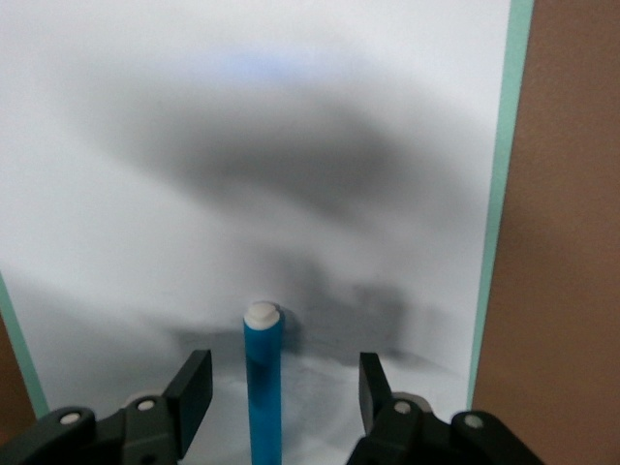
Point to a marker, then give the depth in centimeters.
263,387, 16.6 centimetres
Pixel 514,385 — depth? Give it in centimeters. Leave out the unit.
17.9
